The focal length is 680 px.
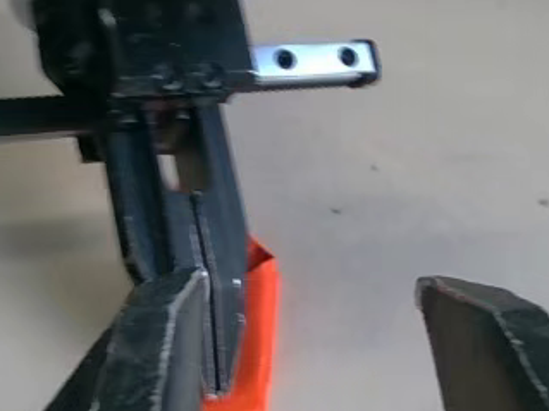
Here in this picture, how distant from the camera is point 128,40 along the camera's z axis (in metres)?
0.145

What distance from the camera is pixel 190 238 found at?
16.5 centimetres

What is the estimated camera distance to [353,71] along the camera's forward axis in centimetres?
17.4

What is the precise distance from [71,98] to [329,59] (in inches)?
2.53

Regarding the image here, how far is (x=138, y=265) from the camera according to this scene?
0.525ft

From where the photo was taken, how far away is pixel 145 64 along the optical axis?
0.145m

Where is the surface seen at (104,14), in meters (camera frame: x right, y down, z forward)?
(-0.036, -0.041, 0.143)

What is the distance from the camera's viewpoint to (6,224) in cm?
19.6

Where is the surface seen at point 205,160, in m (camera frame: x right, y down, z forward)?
(-0.017, -0.011, 0.168)

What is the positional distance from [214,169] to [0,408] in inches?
3.05

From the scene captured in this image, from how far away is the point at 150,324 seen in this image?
0.077 metres

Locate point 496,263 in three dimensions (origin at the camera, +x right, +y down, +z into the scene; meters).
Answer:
(0.071, 0.019, 0.216)

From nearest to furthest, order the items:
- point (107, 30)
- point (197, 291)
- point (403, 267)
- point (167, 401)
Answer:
point (167, 401), point (197, 291), point (107, 30), point (403, 267)

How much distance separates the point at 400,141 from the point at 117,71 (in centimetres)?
13.1

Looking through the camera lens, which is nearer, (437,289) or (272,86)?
(437,289)

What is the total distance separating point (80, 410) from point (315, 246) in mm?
150

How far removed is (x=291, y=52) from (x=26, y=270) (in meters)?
0.094

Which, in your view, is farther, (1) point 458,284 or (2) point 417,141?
(2) point 417,141

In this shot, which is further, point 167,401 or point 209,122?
point 209,122

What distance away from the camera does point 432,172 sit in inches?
9.44

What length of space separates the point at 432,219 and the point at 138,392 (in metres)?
0.173

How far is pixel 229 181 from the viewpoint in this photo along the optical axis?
0.557ft

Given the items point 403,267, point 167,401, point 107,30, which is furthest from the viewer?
point 403,267
